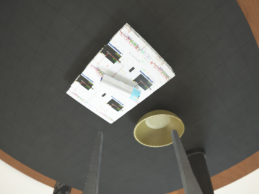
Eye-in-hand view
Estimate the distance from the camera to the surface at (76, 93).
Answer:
27.6 centimetres
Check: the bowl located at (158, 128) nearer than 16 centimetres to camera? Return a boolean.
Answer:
false
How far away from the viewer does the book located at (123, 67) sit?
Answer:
24.1 centimetres
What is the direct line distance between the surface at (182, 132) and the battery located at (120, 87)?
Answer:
17.8 centimetres
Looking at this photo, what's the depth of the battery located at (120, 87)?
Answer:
24.1 centimetres
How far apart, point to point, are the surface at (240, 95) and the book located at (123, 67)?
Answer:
29.0 centimetres
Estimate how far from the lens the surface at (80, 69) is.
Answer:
27.3 centimetres
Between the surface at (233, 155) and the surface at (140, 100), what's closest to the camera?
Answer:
the surface at (140, 100)
